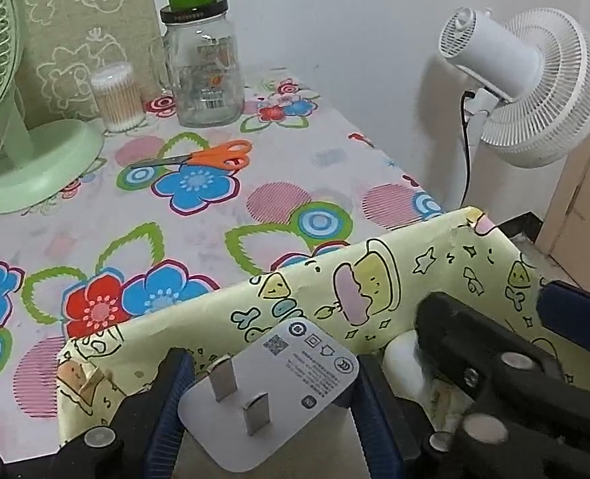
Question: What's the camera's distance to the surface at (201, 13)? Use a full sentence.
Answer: From where the picture was taken, the surface at (201, 13) is about 36.0 centimeters away.

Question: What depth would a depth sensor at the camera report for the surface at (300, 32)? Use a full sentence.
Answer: The surface at (300, 32) sits 56.4 centimeters from the camera.

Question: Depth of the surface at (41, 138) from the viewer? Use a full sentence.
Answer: The surface at (41, 138) sits 42.7 centimeters from the camera.

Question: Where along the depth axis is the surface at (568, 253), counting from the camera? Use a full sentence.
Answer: Looking through the camera, the surface at (568, 253) is about 113.1 centimeters away.

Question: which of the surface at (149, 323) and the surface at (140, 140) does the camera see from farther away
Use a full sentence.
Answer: Comparing how far the surface at (149, 323) and the surface at (140, 140) are from the camera, the farther is the surface at (140, 140).

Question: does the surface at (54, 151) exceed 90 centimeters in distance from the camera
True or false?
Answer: false

